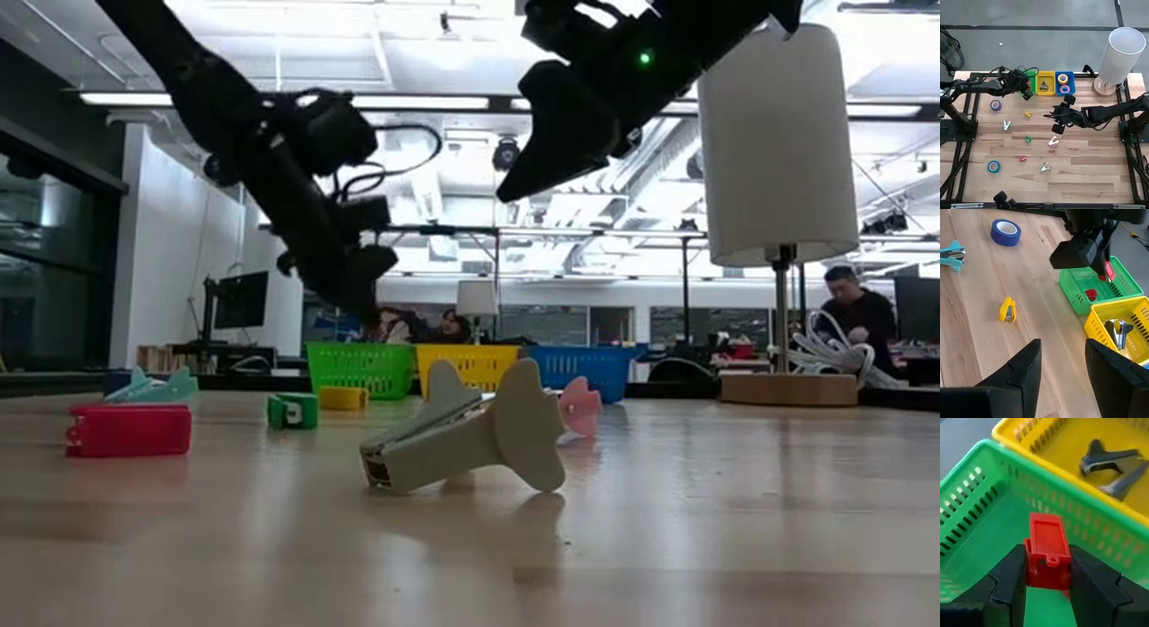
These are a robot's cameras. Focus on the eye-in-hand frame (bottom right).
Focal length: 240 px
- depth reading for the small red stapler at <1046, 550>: 9.8 cm.
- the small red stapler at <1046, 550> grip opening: 1.8 cm.
